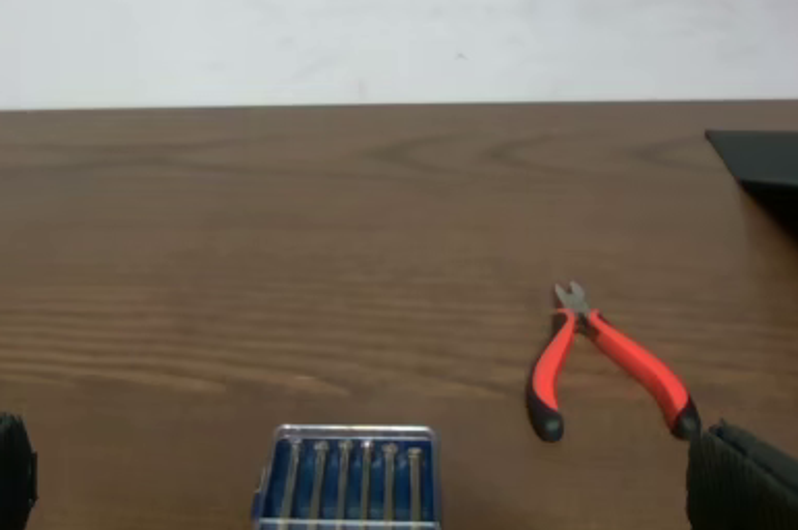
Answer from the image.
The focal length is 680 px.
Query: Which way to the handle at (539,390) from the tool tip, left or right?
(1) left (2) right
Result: 2
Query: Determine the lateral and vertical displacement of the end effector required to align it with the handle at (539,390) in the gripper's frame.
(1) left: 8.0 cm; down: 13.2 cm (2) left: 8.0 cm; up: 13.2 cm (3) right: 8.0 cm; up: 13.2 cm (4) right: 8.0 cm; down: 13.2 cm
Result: 4
